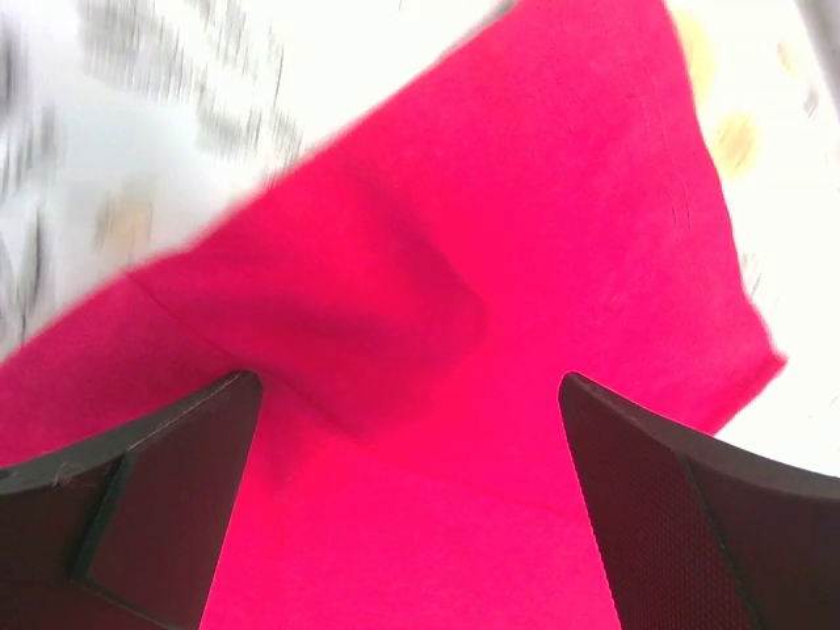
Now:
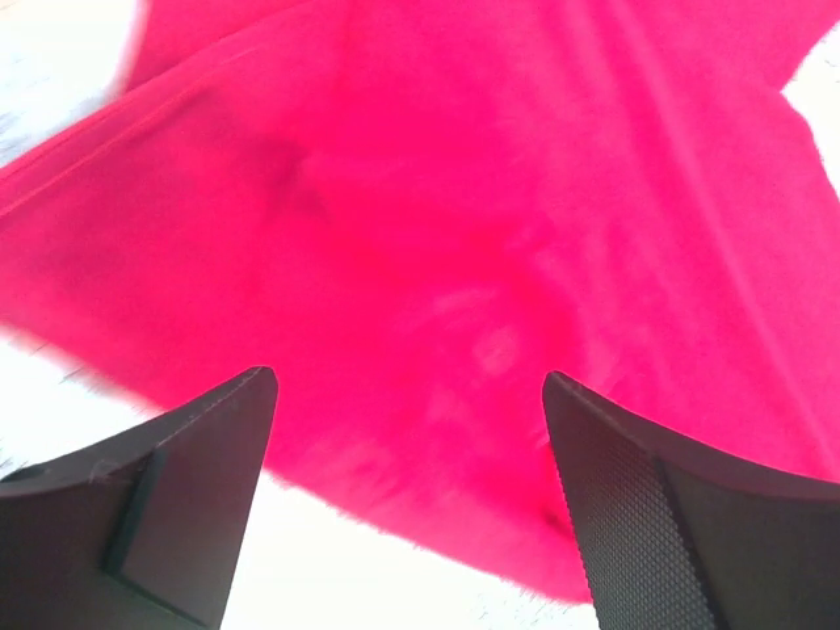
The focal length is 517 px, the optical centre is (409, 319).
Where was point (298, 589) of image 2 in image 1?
out of view
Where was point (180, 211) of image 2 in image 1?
out of view
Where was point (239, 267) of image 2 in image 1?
out of view
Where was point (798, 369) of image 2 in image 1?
out of view
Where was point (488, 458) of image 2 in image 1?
out of view
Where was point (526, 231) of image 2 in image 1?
out of view
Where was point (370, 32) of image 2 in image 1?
hidden
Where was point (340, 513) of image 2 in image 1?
out of view
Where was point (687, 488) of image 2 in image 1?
on the gripper
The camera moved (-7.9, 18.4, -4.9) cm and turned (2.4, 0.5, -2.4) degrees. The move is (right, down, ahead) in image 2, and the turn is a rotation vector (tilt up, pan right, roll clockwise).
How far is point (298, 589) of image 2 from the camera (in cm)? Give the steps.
Match in image 1: out of view, so can't triangulate
Estimated depth ≈ 25.1 cm
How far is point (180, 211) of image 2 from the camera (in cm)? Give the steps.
Match in image 1: out of view, so can't triangulate
Estimated depth ≈ 19.0 cm
